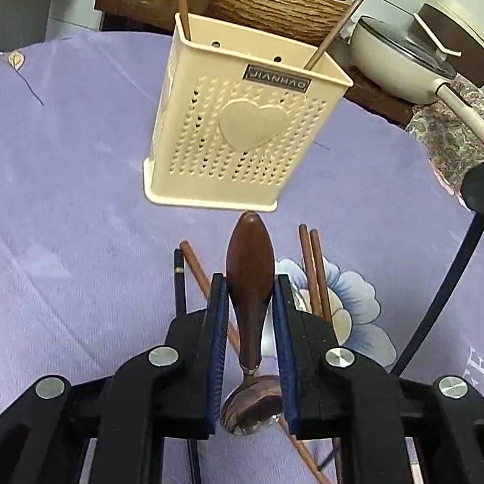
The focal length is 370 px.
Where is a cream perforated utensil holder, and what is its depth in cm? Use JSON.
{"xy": [243, 136], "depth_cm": 30.2}
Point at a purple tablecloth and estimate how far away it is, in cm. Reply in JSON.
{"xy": [6, 221], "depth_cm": 25.7}
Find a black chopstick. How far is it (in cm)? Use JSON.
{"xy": [180, 283], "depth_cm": 27.8}
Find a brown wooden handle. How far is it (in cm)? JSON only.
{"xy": [249, 271], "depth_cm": 11.1}
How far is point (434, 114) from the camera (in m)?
0.831
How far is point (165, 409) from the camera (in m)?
0.065
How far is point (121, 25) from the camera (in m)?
0.840
